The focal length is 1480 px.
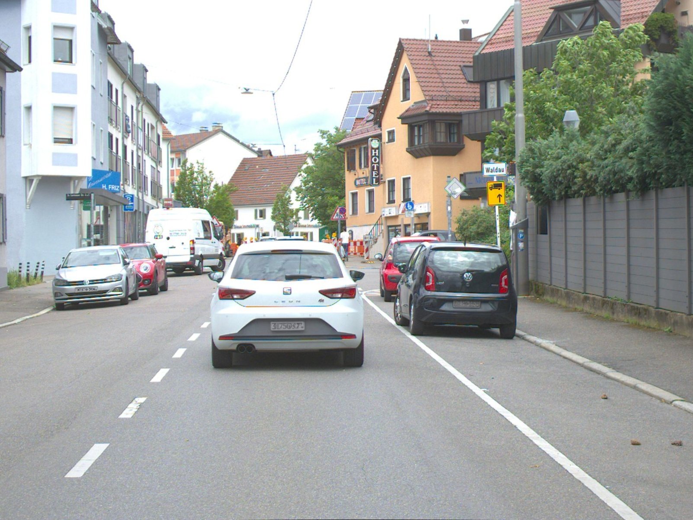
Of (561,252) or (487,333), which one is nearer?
(487,333)

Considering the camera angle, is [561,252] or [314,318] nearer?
[314,318]

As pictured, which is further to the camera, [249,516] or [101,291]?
[101,291]

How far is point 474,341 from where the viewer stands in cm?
2190

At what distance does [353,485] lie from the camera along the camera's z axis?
9171 mm

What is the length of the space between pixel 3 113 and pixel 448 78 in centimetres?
3816

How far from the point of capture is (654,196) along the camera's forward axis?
23431 millimetres

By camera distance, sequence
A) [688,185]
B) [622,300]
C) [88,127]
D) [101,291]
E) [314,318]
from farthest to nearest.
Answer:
[88,127], [101,291], [622,300], [688,185], [314,318]

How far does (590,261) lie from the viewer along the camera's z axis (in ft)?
94.0

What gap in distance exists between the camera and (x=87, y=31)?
57.6 meters

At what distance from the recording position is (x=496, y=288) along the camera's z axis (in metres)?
22.3

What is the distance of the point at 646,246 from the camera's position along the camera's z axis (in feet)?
79.3

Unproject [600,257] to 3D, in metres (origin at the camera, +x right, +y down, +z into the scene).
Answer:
(4.78, -0.05, 27.86)

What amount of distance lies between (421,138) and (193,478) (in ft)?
229

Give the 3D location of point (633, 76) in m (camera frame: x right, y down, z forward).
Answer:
(7.58, -4.82, 39.16)

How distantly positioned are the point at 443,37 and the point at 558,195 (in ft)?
161

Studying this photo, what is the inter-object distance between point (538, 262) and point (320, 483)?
24296 millimetres

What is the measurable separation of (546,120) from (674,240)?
16918 mm

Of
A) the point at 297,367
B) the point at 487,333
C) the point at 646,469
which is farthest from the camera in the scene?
the point at 487,333

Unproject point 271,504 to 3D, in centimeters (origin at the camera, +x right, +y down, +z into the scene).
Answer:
(-43, 138, 844)

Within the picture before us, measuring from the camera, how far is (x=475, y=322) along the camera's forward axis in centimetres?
2233

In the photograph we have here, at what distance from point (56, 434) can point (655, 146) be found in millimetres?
13210

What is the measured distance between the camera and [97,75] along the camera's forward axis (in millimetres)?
57662
